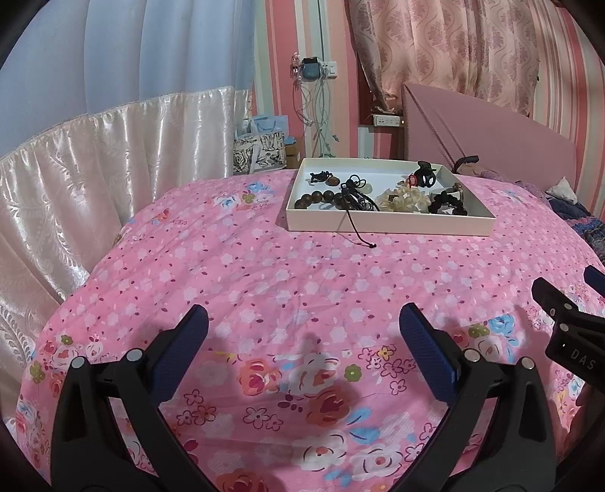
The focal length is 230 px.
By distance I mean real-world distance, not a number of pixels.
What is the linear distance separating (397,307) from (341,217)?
14.4 centimetres

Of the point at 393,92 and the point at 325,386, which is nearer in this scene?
the point at 325,386

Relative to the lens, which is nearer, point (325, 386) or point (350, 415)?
point (350, 415)

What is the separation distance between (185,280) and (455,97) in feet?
4.809

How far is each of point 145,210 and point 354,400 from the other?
0.495 metres

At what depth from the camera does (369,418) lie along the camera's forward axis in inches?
5.03

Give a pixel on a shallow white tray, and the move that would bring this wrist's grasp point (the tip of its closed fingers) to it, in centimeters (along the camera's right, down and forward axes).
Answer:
(389,222), offset (11.9, -6.1, 17.4)

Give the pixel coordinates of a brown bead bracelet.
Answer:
(315, 199)

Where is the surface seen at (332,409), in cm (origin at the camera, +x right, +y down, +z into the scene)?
(2.2, 12.3, 13.8)

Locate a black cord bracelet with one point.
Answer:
[355, 197]

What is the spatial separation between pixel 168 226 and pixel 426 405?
0.416m

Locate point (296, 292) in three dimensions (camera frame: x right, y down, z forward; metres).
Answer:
(-0.006, 0.053, 0.239)

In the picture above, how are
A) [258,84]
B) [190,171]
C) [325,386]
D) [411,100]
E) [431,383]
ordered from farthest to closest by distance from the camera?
[258,84]
[411,100]
[190,171]
[325,386]
[431,383]

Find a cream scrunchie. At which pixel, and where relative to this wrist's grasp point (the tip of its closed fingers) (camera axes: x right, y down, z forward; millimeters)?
[400,201], offset (152, -97, 206)

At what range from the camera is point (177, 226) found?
13.58 inches

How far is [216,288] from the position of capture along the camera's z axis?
245 millimetres

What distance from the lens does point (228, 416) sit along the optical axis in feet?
0.439

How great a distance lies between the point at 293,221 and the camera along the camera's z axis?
0.323m

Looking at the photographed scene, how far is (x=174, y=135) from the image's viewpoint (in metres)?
0.489

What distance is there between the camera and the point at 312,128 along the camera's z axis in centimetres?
115.4

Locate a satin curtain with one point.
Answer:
[75, 182]

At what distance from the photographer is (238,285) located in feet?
0.813
